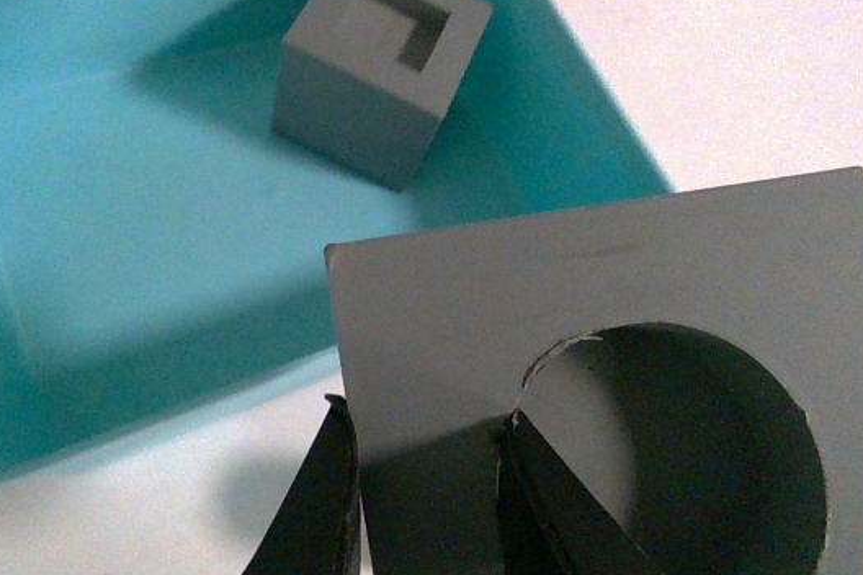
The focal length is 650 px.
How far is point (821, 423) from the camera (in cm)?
9.7
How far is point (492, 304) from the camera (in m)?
0.096
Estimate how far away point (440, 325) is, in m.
0.095
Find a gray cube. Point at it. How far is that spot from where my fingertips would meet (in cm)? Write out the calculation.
Where the fingertips would meet: at (411, 411), depth ≈ 10.2 cm
Gray cube: at (378, 51), depth ≈ 33.2 cm
Forward = object depth − fingertip depth = 33.2 − 10.2 = 23.0 cm
Right of the fingertips ≈ 0.3 cm
Down from the fingertips ≈ -13.5 cm
Straight-line distance = √(forward² + right² + down²) = √(23.0² + 0.3² + (-13.5)²) = 26.7 cm
